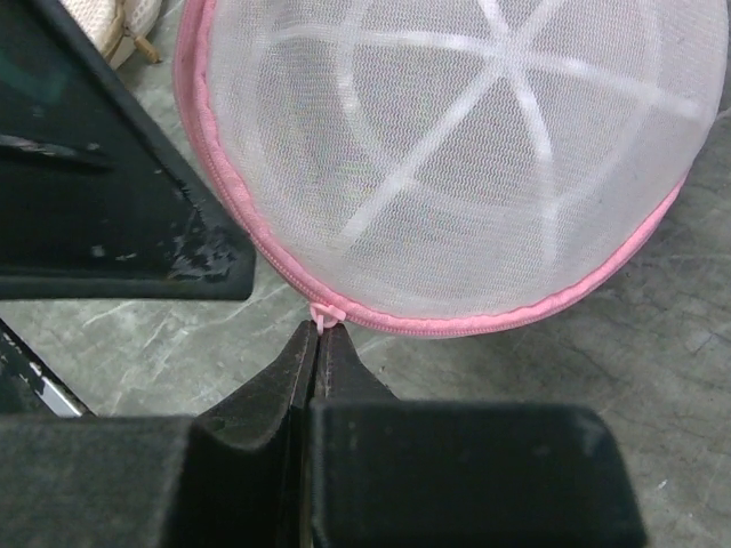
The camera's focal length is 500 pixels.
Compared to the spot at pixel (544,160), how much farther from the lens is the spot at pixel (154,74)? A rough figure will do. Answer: 17 centimeters.
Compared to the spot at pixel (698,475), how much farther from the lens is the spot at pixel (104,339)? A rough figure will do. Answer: 7 centimeters.
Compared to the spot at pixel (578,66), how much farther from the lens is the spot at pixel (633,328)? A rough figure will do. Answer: 8 centimeters.
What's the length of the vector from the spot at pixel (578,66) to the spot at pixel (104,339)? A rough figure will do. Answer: 26 centimeters.
